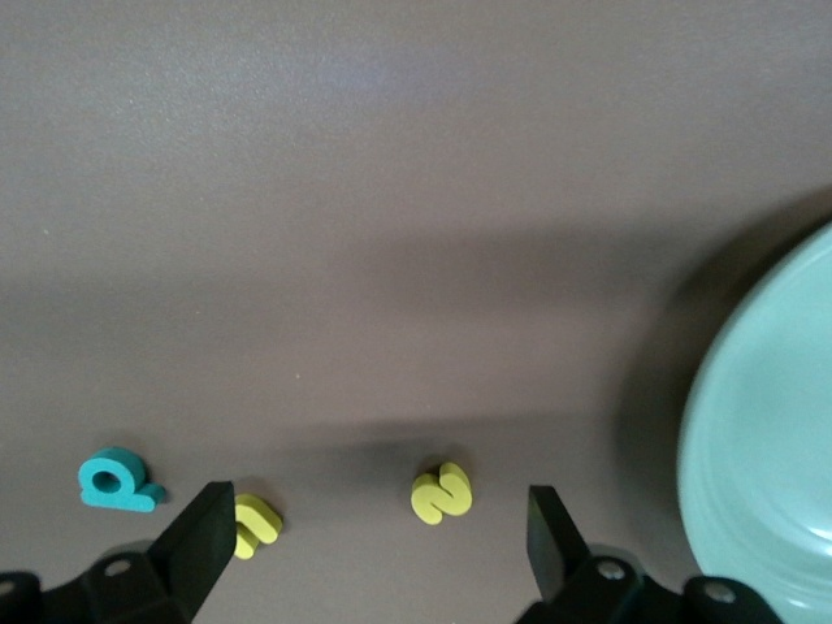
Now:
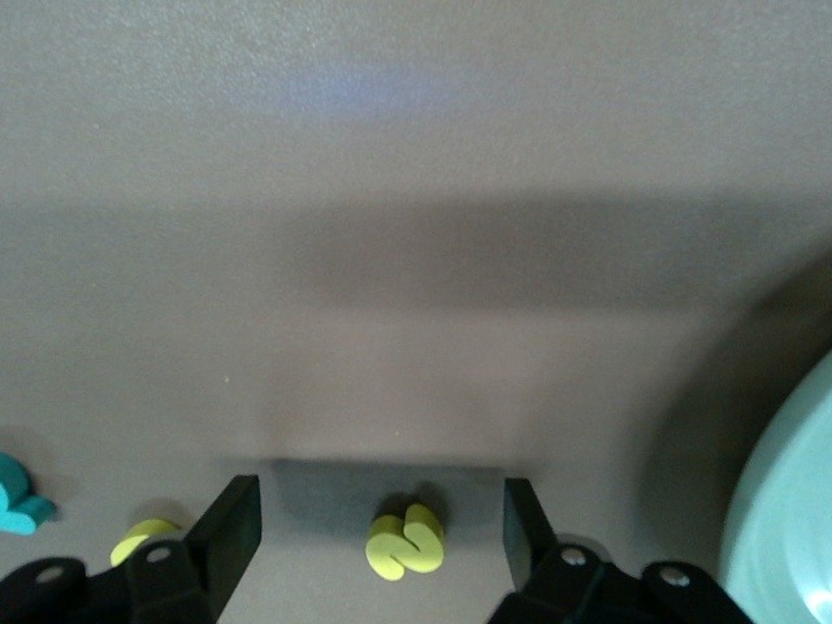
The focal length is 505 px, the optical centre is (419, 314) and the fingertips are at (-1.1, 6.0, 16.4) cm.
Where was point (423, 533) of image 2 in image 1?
[454, 482]
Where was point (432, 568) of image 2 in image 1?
[464, 511]
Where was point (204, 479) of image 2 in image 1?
[284, 456]
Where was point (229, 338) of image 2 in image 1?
[299, 344]
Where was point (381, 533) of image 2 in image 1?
[422, 486]
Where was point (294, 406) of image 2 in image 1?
[350, 391]
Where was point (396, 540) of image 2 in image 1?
[434, 490]
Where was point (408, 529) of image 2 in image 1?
[443, 480]
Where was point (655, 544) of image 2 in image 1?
[628, 467]
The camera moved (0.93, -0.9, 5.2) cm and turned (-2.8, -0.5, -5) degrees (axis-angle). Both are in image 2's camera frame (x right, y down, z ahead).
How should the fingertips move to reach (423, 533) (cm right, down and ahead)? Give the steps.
Same point in image 1: (454, 482)
Lens distortion: small
With the camera's turn undone = (454, 482) rotated by (2.8, 0.5, 5) degrees = (444, 458)
Shift in y = 458 − 533 = -75 px
Pixels from centre = 458 − 314 = 144 px
Depth = (focal length × move down − pixels from centre × move ahead) / shift = (505 × (-0.9) − 144 × 5.2) / (-75) = (-454.5 − 748.8) / (-75) = -1203.3 / (-75) = 16.0 cm
Right of the camera = (x − centre x) × depth / focal length = (423 − 419) × 16.0 / 505 = 0.1 cm
Down from the camera = (y − centre y) × depth / focal length = (533 − 314) × 16.0 / 505 = 6.9 cm
From the fingertips = (right, down, depth) − fingertips = (0.1, 6.9, 16.0) − (-1.1, 6.0, 16.4) = (1.2, 0.9, -0.4) cm
Between the fingers? maybe
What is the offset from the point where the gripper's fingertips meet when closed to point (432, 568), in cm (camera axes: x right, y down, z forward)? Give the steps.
Same point in image 1: (464, 511)
Lens distortion: small
With the camera's turn undone = (464, 511) rotated by (2.8, 0.5, 5) degrees = (452, 487)
Shift in y = 487 − 568 = -81 px
Pixels from centre = 487 − 314 = 173 px
Depth = (focal length × move down − pixels from centre × move ahead) / shift = (505 × (-0.9) − 173 × 5.2) / (-81) = (-454.5 − 899.6) / (-81) = -1354.1 / (-81) = 16.7 cm
Right of the camera = (x − centre x) × depth / focal length = (432 − 419) × 16.7 / 505 = 0.4 cm
Down from the camera = (y − centre y) × depth / focal length = (568 − 314) × 16.7 / 505 = 8.4 cm
From the fingertips = (right, down, depth) − fingertips = (0.4, 8.4, 16.7) − (-1.1, 6.0, 16.4) = (1.5, 2.4, 0.3) cm
Between the fingers? no
